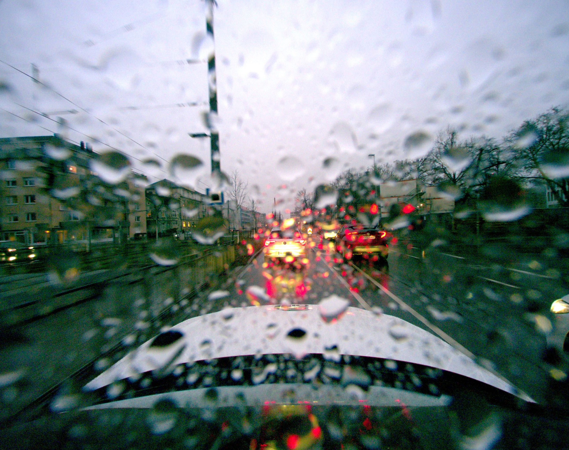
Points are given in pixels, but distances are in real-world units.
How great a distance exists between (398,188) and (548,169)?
2576cm

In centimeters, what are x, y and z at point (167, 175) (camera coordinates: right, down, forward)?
(-375, -148, 659)

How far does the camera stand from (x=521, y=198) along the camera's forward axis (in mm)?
20399

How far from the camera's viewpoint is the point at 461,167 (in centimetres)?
2040

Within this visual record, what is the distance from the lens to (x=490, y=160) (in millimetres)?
18975

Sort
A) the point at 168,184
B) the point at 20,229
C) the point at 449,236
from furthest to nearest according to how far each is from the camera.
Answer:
the point at 20,229, the point at 449,236, the point at 168,184

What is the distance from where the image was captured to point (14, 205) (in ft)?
110

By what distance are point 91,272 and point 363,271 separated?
1017 centimetres

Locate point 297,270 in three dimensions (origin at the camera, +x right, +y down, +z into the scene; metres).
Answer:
(0.33, 1.69, 7.83)

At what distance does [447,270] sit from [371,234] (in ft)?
8.14

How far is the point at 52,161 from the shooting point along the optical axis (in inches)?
217

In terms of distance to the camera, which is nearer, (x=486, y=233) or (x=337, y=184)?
(x=486, y=233)

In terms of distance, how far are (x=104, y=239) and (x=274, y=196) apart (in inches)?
2006

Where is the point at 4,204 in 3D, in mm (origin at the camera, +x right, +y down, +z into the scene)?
(-44777, -2911, 33503)

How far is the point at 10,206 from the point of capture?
33535 mm

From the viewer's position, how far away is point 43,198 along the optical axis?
1318 inches

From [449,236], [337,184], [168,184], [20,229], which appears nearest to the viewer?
[168,184]

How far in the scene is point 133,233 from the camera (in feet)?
159

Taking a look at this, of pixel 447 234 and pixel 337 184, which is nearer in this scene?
pixel 447 234

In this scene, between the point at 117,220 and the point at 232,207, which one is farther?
the point at 117,220

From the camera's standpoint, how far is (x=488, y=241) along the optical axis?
19862 millimetres

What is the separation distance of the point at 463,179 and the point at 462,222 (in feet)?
14.7

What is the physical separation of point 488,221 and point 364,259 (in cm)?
1974
